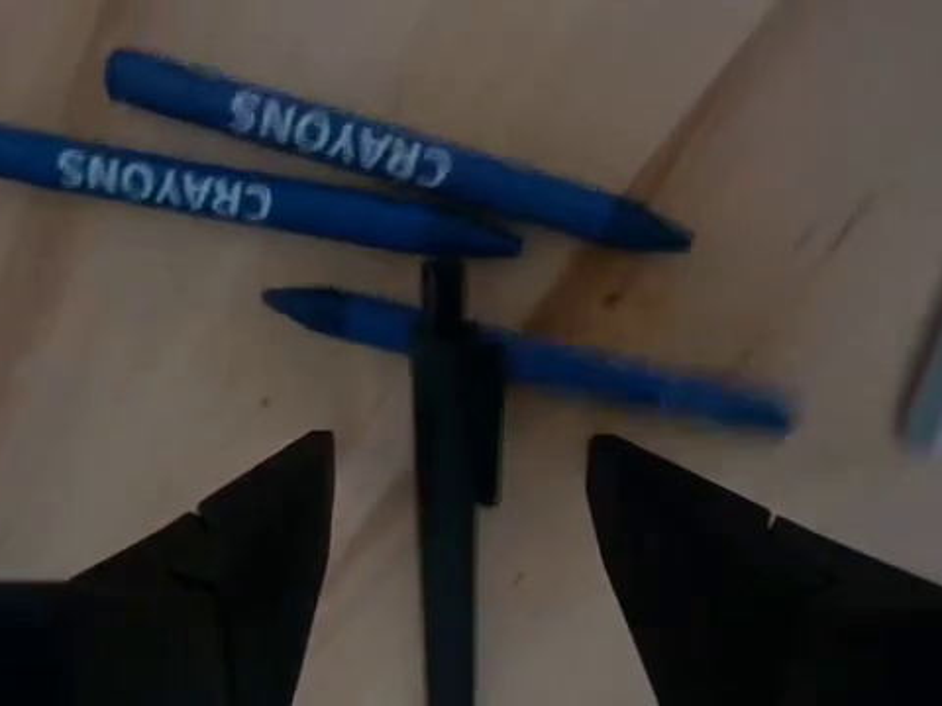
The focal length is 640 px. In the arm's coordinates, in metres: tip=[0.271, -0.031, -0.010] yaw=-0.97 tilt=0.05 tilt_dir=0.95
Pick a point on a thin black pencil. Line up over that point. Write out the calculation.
Thin black pencil: pixel (448, 489)
Going straight down, the gripper lands at: (471, 469)
Gap right in the image ≈ -0.004 m
Gap up in the image ≈ -0.004 m
Image right, in the arm's axes = (cos(yaw), sin(yaw)) = (cos(-0.97), sin(-0.97)) = (0.565, -0.825)
Image up, in the arm's axes = (-sin(yaw), cos(yaw)) = (0.825, 0.565)
Move = gap right * image right + gap up * image up = -0.004 * (0.565, -0.825) + (-0.004) * (0.825, 0.565) = (-0.006, 0.001) m
Goal = tip + move = (0.271, -0.031) + (-0.006, 0.001) = (0.265, -0.030) m
Distance to move = sqrt((-0.006)^2 + 0.001^2) = 0.006 m
Lined up to begin with (within 0.02 m)? 0.006 < 0.02, so yes
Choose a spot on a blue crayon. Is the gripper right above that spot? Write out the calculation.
Blue crayon: pixel (568, 367)
Going straight down, the gripper lands at: (471, 469)
Gap right in the image ≈ 0.015 m
Gap up in the image ≈ 0.019 m
Image right, in the arm's axes = (cos(yaw), sin(yaw)) = (cos(-0.97), sin(-0.97)) = (0.565, -0.825)
Image up, in the arm's axes = (-sin(yaw), cos(yaw)) = (0.825, 0.565)
Move = gap right * image right + gap up * image up = 0.015 * (0.565, -0.825) + 0.019 * (0.825, 0.565) = (0.024, -0.002) m
Goal = tip + move = (0.271, -0.031) + (0.024, -0.002) = (0.295, -0.033) m
Distance to move = sqrt(0.024^2 + (-0.002)^2) = 0.024 m
Lined up (within 0.02 m)? 0.024 >= 0.02, so no
